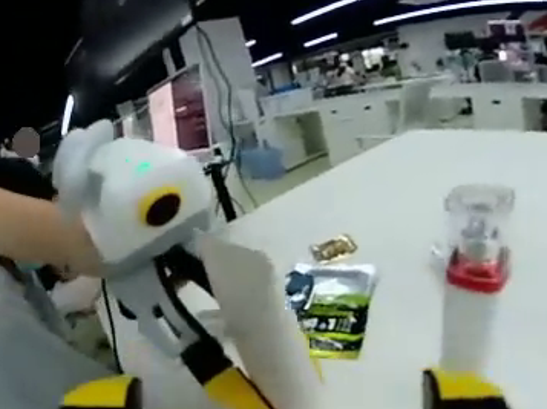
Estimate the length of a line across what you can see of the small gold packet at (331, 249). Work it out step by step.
True size ≈ 6.6 cm
Opposite edges: (312, 257), (352, 242)
Apparent size = sqrt((352 - 312)^2 + (257 - 242)^2) = 43 px
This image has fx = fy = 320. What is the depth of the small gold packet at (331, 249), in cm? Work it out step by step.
Depth = focal length * true size / apparent size = 320 * 6.6 / 43 = 49.1 cm
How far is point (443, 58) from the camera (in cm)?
395.9
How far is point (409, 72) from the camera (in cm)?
453.9
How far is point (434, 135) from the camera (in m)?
0.978
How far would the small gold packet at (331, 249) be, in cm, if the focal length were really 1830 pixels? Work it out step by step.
Depth = focal length * true size / apparent size = 1830 * 6.6 / 43 = 280.9 cm
